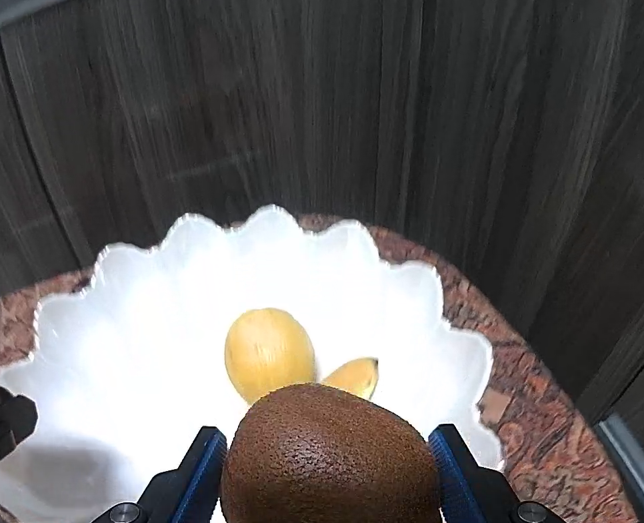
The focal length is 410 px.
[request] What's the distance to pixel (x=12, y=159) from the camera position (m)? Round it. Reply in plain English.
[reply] The z-distance from the camera to pixel (x=12, y=159) is 0.34 m.
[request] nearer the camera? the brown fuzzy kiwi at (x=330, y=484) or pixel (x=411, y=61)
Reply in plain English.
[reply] Comparing how far the brown fuzzy kiwi at (x=330, y=484) and pixel (x=411, y=61) are from the camera, the nearer is the brown fuzzy kiwi at (x=330, y=484).
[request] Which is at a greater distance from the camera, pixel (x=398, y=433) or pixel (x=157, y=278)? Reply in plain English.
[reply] Out of pixel (x=398, y=433) and pixel (x=157, y=278), the one further from the camera is pixel (x=157, y=278).
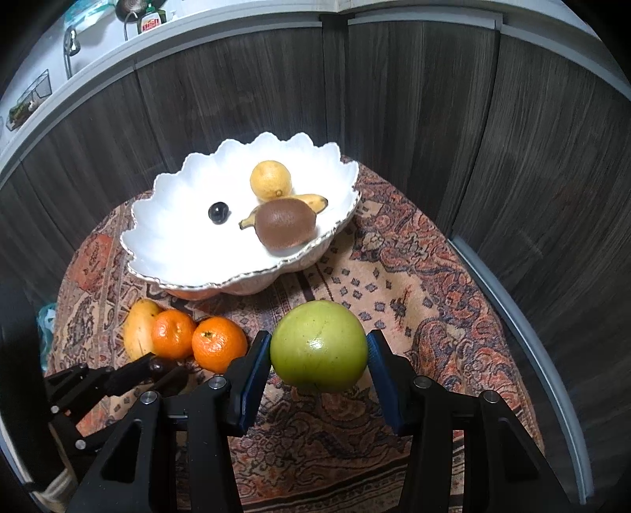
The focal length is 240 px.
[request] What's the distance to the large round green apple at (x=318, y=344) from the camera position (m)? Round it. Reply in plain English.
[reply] The z-distance from the camera to the large round green apple at (x=318, y=344) is 0.10 m.
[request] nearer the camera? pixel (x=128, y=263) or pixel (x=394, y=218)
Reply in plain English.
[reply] Comparing how far pixel (x=128, y=263) and pixel (x=394, y=218) are from the camera, the nearer is pixel (x=128, y=263).
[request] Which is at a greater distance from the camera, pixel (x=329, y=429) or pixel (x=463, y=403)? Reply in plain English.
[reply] Out of pixel (x=329, y=429) and pixel (x=463, y=403), the one further from the camera is pixel (x=329, y=429).
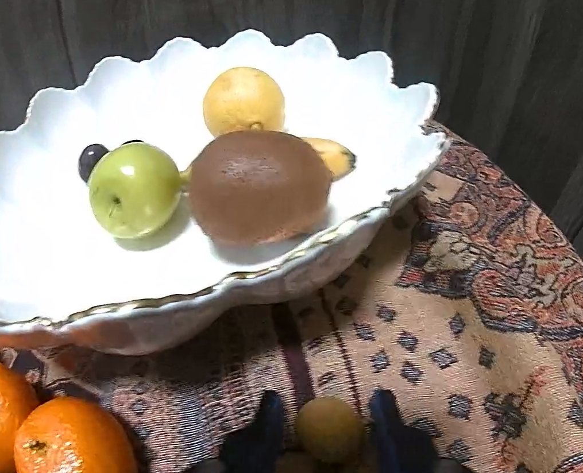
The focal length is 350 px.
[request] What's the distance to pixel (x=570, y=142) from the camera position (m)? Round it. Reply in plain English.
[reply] The z-distance from the camera to pixel (x=570, y=142) is 0.21 m.
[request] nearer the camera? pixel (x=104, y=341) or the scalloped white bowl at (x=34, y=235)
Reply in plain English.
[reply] Comparing how far pixel (x=104, y=341) and the scalloped white bowl at (x=34, y=235) are from the camera, the nearer is pixel (x=104, y=341).
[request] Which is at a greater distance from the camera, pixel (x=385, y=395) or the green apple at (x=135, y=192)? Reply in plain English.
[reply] Out of pixel (x=385, y=395) and the green apple at (x=135, y=192), the one further from the camera is the green apple at (x=135, y=192).
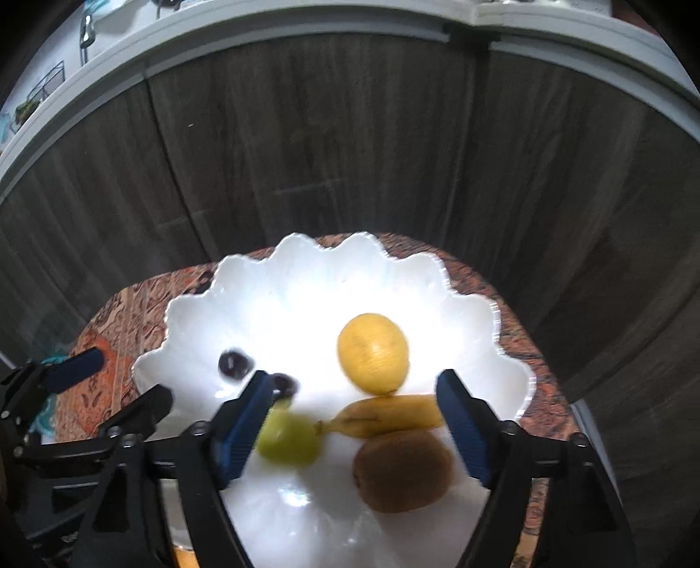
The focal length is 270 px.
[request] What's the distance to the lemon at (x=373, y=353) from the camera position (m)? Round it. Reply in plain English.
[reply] The z-distance from the camera to the lemon at (x=373, y=353) is 0.18 m.
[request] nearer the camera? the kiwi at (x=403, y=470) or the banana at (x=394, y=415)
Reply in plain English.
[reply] Comparing how far the kiwi at (x=403, y=470) and the banana at (x=394, y=415) are from the camera, the nearer is the kiwi.
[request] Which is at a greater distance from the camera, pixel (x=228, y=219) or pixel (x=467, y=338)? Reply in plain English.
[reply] Out of pixel (x=228, y=219) and pixel (x=467, y=338), the one further from the camera is pixel (x=228, y=219).
